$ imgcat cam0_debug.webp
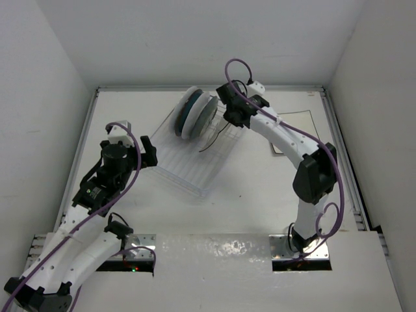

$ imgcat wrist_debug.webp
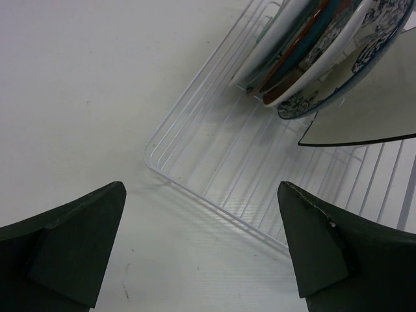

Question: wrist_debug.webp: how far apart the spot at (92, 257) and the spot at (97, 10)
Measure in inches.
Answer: My estimate is 17.8 inches.

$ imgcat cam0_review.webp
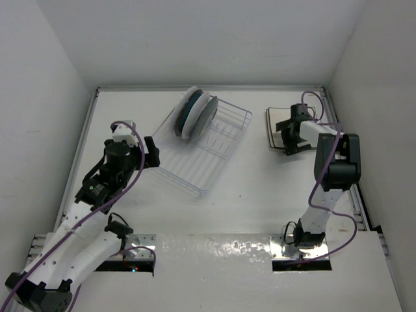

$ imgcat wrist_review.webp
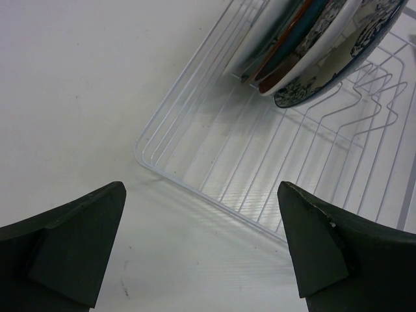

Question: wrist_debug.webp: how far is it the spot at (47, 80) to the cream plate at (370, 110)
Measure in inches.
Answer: Roughly 17.5 inches in a straight line.

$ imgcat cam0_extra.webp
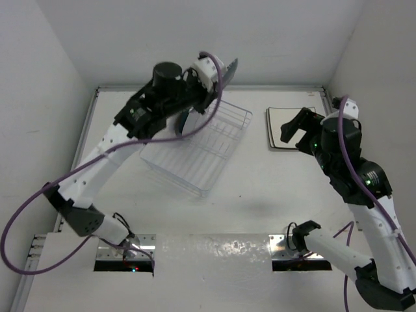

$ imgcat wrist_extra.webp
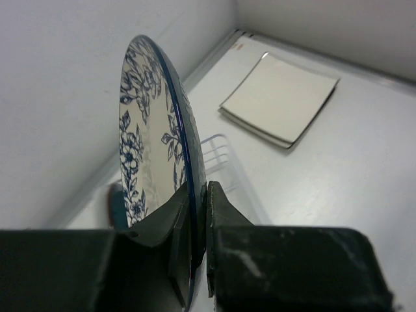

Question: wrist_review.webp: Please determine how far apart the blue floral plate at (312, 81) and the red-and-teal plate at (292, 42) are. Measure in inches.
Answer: Close to 2.3 inches.

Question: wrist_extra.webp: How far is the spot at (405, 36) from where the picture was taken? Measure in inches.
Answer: Its depth is about 22.2 inches.

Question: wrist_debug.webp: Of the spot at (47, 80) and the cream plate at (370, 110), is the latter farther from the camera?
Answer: no

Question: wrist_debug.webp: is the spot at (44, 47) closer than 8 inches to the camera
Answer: no

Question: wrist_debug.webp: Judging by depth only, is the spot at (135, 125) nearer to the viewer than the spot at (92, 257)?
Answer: no

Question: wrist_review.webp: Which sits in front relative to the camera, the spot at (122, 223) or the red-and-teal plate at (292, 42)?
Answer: the red-and-teal plate at (292, 42)

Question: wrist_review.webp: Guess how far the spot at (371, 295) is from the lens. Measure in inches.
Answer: 2.7 inches from the camera.

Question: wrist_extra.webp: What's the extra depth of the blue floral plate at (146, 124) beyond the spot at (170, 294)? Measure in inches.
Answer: Around 5.8 inches deeper.

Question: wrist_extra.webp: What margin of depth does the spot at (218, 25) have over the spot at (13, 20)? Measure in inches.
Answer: I'd say 14.8 inches.

